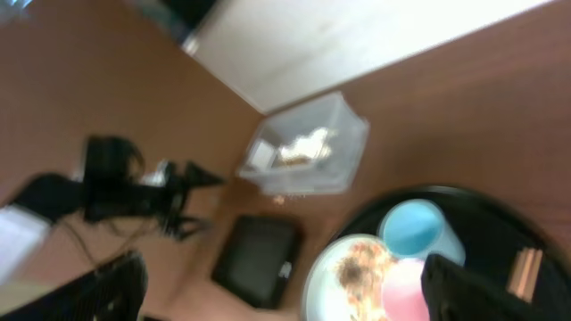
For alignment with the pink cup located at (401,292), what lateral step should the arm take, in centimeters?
Right 13.5 centimeters
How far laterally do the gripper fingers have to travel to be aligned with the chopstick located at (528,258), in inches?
Right 10.6 inches
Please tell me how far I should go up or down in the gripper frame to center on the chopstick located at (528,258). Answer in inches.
Down 6.3 inches
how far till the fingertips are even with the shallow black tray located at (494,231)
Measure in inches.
About 8.5 inches
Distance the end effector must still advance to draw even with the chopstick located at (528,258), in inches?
About 6.8 inches
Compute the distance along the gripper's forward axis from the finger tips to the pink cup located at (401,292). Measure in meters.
About 0.166 meters
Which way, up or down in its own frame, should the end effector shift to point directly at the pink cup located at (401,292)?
Down
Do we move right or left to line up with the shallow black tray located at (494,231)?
Right
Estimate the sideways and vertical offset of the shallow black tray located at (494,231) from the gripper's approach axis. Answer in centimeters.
Right 26.1 centimeters, then down 15.7 centimeters
